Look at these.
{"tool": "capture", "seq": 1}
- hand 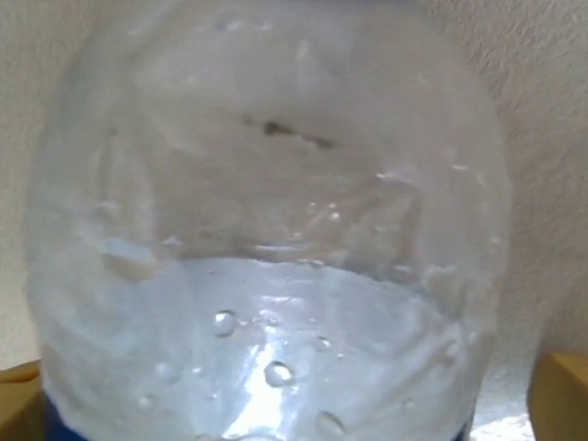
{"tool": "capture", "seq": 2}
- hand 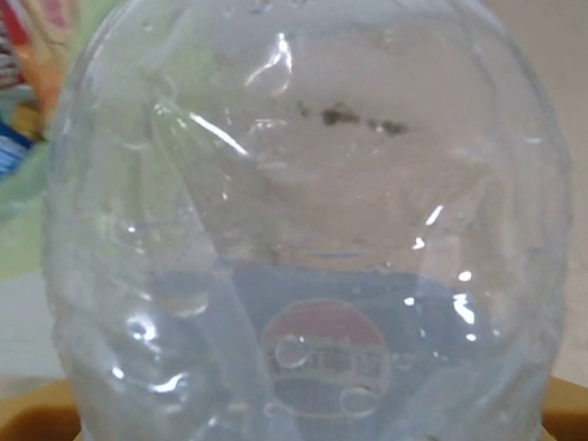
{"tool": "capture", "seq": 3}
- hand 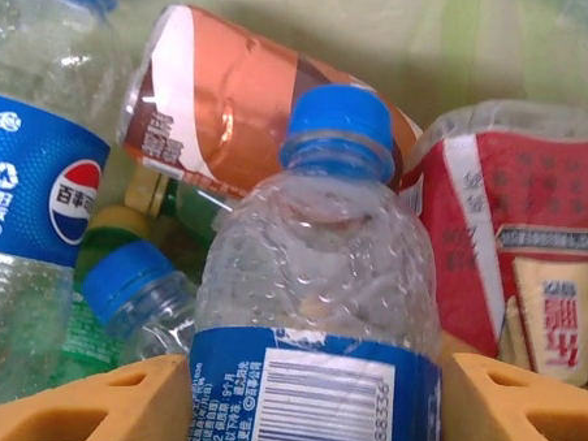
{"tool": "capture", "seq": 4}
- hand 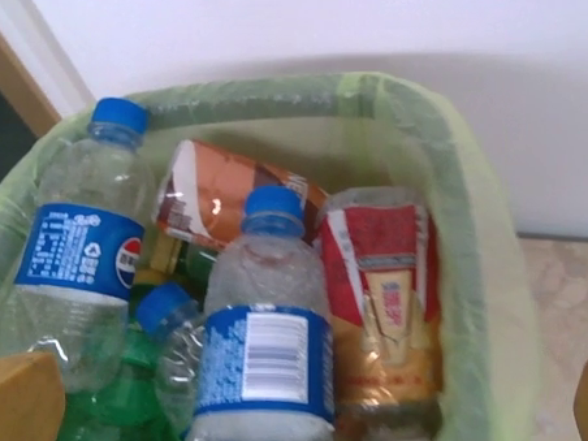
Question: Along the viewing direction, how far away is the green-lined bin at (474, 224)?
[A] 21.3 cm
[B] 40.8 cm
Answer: [A]

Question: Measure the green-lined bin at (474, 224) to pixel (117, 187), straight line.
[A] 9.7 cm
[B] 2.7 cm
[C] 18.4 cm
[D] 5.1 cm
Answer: [C]

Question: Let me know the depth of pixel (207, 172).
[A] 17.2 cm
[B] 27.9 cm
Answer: [B]

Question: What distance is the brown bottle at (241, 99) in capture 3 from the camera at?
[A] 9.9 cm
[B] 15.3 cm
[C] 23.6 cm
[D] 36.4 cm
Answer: [B]

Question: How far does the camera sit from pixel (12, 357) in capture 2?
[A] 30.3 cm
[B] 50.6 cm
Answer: [A]

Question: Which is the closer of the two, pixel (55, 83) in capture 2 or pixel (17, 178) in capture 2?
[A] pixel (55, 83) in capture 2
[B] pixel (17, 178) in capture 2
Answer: [B]

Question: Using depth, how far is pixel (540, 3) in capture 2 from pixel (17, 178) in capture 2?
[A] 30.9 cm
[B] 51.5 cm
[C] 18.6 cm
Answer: [B]

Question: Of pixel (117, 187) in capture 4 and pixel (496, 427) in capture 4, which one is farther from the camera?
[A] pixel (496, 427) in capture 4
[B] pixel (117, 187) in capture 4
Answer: [B]

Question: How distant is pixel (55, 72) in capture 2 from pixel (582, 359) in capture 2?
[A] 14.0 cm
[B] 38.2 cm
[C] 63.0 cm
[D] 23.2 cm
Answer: [B]

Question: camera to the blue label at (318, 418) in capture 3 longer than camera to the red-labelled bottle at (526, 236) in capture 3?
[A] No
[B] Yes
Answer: [A]

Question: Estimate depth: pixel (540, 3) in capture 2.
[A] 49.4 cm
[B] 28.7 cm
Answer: [A]

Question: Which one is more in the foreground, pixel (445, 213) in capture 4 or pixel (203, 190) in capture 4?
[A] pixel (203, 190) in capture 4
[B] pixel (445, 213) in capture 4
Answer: [B]

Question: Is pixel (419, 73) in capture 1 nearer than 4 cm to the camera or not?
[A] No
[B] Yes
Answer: [A]

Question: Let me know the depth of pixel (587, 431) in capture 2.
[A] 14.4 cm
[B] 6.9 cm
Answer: [B]

